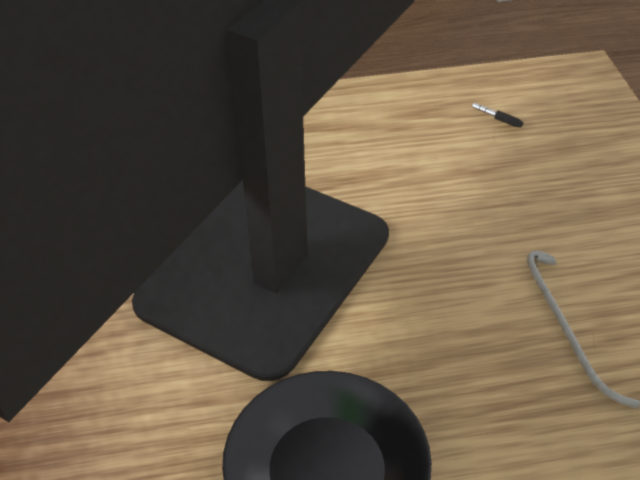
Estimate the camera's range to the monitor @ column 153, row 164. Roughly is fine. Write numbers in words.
Fifty-seven centimetres.
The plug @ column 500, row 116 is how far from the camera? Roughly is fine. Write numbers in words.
Ninety-four centimetres.
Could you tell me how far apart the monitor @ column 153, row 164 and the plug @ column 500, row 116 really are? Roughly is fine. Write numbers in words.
Fifty centimetres.
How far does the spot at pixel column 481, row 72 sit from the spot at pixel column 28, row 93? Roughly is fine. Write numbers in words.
Sixty-eight centimetres.
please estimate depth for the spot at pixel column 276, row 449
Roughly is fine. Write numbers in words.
Sixty-seven centimetres.
